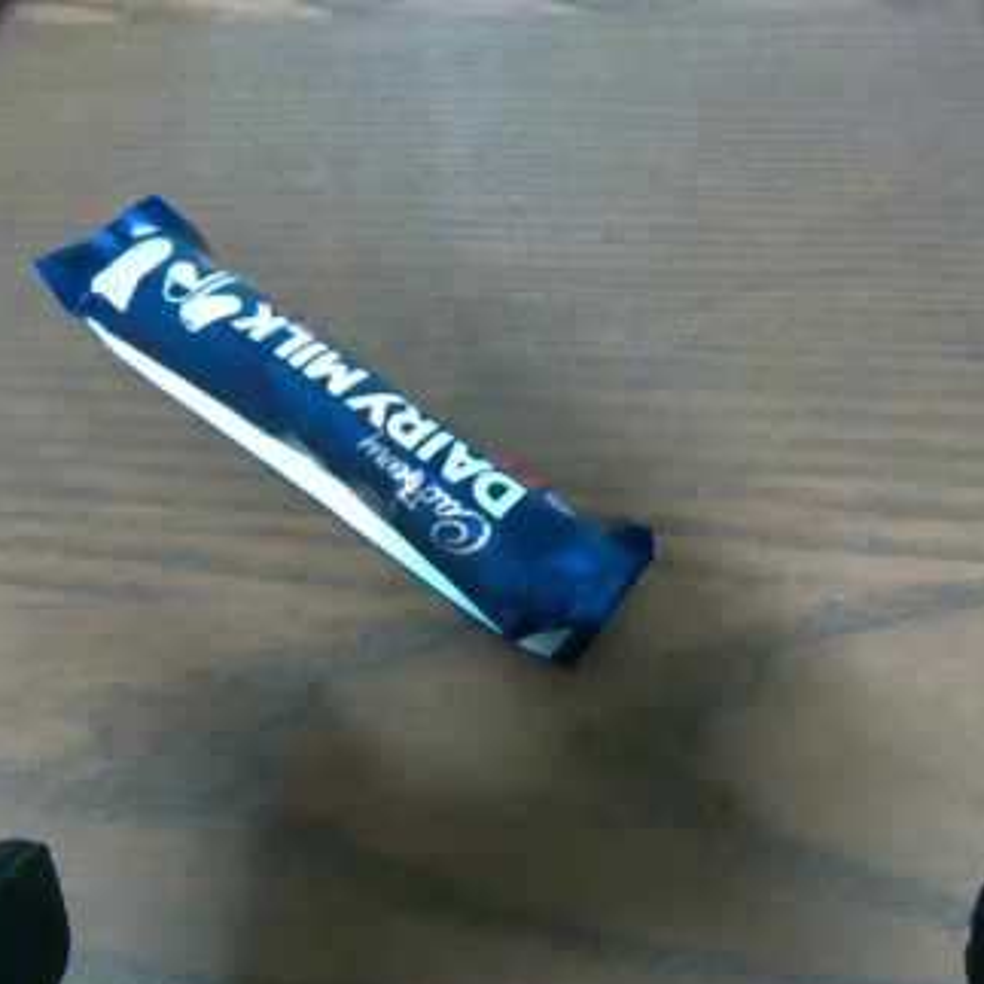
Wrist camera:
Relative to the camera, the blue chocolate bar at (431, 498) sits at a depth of 0.19 m.
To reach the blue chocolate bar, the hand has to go left.
